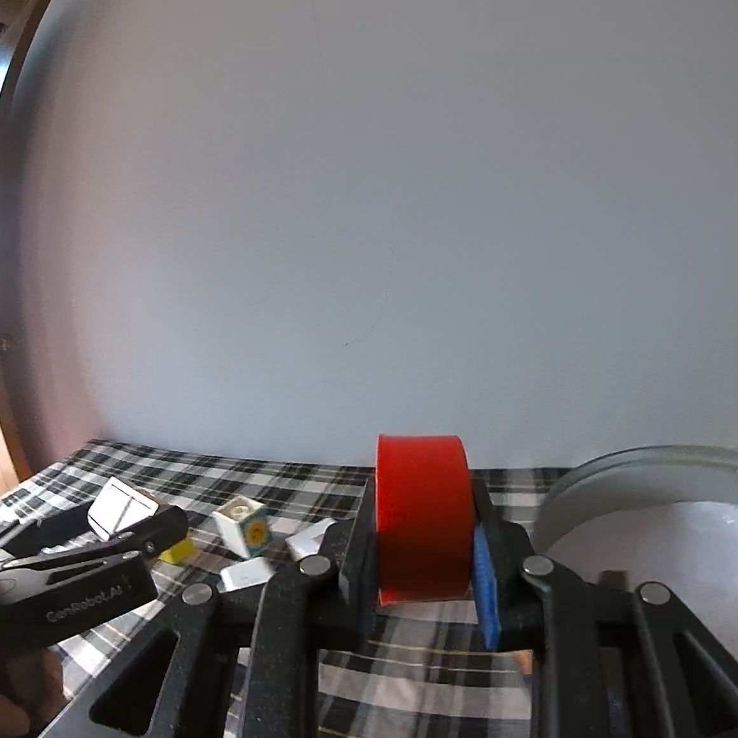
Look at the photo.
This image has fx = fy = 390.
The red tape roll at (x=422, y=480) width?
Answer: It measures about 2.4 cm.
